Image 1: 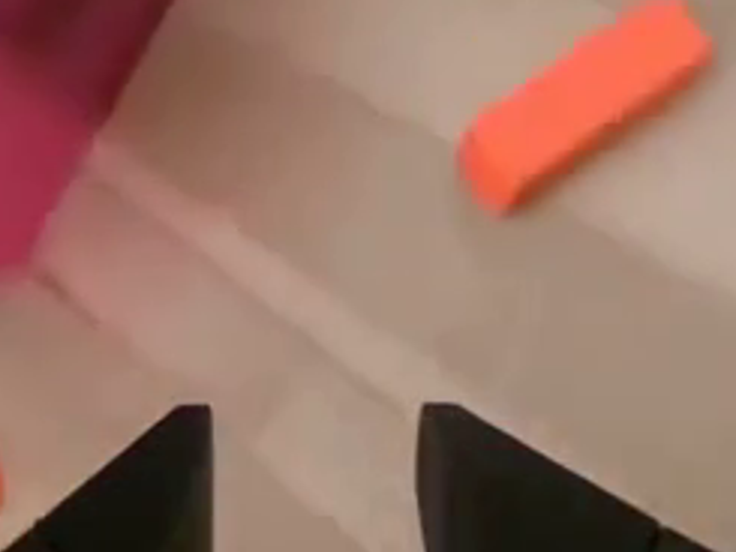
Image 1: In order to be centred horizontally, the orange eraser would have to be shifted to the left.
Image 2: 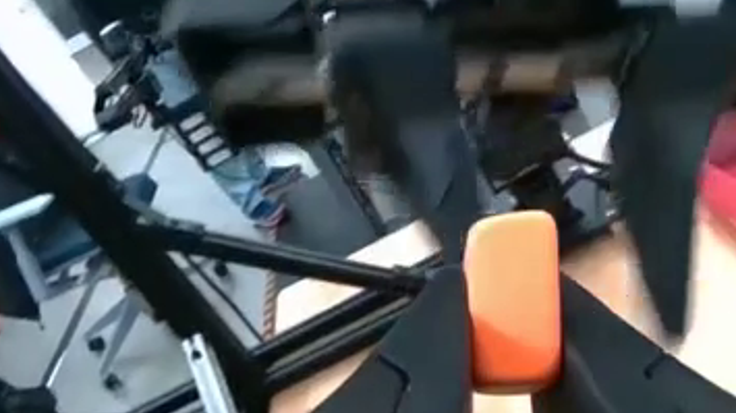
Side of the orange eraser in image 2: right.
